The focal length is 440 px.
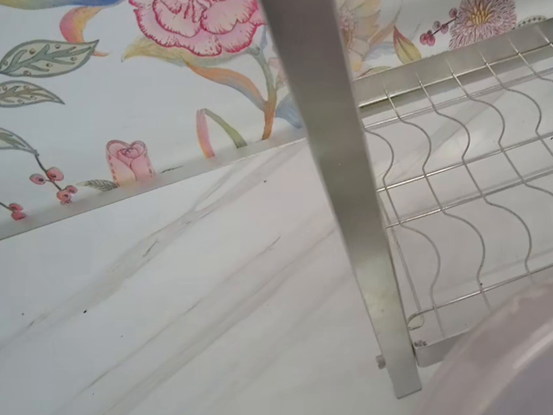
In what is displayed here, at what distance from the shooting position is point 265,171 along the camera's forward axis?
52.0 cm

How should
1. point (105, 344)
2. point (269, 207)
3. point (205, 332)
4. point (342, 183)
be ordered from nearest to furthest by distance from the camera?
point (342, 183) → point (205, 332) → point (105, 344) → point (269, 207)

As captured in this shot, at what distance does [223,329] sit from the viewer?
40.9 centimetres

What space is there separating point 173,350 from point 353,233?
0.28 meters

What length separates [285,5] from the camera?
0.414ft

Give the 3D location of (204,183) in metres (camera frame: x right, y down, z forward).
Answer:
(-0.072, -0.023, 0.539)

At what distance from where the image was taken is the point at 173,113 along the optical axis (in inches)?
22.05

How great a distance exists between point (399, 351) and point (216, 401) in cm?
17.1

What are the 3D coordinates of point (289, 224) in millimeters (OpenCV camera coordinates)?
(17, 17, 459)

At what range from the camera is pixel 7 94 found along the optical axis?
0.53 metres

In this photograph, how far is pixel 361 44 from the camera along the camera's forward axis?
52.5 cm

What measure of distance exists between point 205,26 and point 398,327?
0.38m

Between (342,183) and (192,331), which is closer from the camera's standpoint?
(342,183)

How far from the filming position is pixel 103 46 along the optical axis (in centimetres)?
50.9

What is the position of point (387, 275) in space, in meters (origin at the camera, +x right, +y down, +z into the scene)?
(0.055, 0.031, 0.211)

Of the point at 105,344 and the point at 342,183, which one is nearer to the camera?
the point at 342,183

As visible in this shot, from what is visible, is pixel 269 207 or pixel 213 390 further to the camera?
pixel 269 207

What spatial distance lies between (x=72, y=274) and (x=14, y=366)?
90mm

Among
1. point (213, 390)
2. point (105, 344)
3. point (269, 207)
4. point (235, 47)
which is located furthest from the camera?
point (235, 47)

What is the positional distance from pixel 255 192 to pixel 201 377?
7.57 inches

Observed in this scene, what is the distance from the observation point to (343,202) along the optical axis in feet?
0.58

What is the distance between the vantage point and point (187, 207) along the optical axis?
52.3 cm

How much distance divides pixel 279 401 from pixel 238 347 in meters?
0.06
